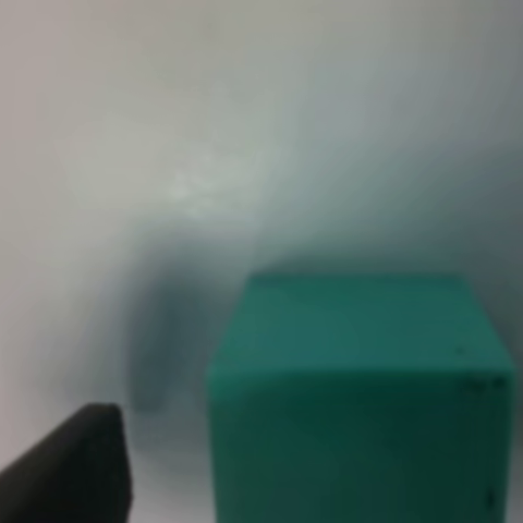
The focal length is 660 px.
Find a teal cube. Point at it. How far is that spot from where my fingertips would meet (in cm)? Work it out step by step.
Where the fingertips would meet: at (330, 427), depth ≈ 12.0 cm
Teal cube: at (357, 372), depth ≈ 8.7 cm
Forward = object depth - fingertip depth = 8.7 - 12.0 = -3.3 cm
Right of the fingertips ≈ 0.3 cm
Down from the fingertips ≈ -1.6 cm
Total distance = sqrt(forward^2 + right^2 + down^2) = sqrt((-3.3)^2 + 0.3^2 + (-1.6)^2) = 3.7 cm
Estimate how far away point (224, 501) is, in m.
0.091
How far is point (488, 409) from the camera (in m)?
0.087
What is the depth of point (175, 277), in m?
0.121
